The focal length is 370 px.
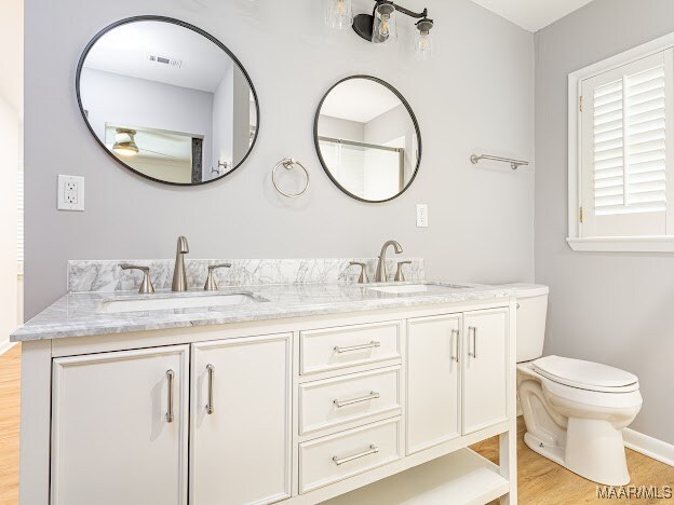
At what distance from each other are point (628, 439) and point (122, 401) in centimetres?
242

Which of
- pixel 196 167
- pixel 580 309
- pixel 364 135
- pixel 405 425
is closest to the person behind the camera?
pixel 405 425

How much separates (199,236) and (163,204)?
0.18m

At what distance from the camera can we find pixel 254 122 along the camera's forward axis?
157 centimetres

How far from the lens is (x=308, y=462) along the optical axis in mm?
1066

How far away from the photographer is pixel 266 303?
1.08 metres

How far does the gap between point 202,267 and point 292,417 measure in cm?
70

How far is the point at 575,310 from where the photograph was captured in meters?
2.27

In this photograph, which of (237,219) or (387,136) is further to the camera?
(387,136)

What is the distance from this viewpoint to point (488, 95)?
230 centimetres

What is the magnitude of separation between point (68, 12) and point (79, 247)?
0.81 meters

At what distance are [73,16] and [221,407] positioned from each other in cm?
139

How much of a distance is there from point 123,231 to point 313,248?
2.52 feet

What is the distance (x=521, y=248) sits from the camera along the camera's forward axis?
2459mm

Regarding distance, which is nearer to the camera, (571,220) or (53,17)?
(53,17)

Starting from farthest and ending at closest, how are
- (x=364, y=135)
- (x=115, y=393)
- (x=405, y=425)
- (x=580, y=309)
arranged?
(x=580, y=309) > (x=364, y=135) > (x=405, y=425) > (x=115, y=393)

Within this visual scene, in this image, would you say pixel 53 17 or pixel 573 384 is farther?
pixel 573 384

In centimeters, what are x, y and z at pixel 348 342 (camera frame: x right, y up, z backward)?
(3, -28, -113)

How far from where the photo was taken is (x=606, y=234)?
2076 millimetres

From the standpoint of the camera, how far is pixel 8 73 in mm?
3340

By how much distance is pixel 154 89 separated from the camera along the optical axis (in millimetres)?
1414

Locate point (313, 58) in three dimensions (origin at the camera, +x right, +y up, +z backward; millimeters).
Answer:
(-108, 900, -1717)

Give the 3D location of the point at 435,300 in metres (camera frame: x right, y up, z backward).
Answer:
(0.34, -0.17, -1.27)
